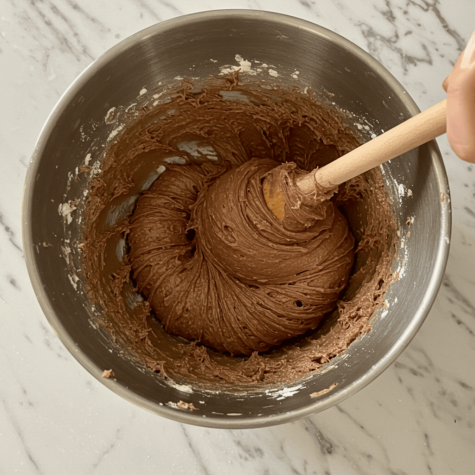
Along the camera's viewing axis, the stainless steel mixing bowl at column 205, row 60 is 36.4 centimetres out.
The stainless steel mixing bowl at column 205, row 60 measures 24.5 centimetres across.
